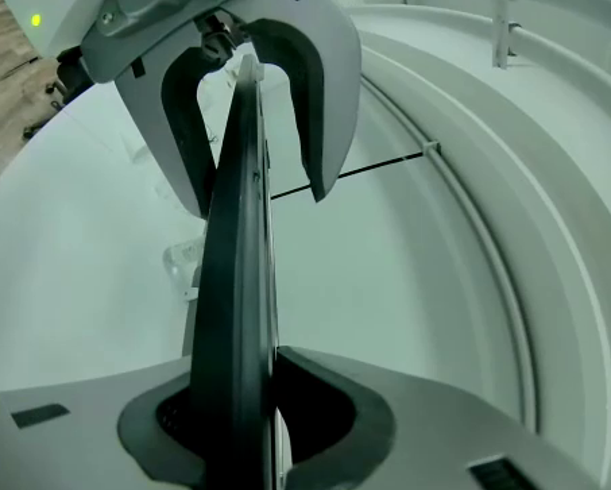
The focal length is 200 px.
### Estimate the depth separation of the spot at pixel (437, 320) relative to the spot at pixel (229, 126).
51.0 centimeters.

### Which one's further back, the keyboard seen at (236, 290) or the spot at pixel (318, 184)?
The spot at pixel (318, 184).

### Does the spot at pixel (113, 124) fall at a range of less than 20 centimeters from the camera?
No.

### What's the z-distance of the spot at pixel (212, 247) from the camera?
7.2 centimeters.

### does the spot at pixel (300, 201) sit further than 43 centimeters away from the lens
Yes.

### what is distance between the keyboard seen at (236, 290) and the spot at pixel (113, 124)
69.7 centimeters.

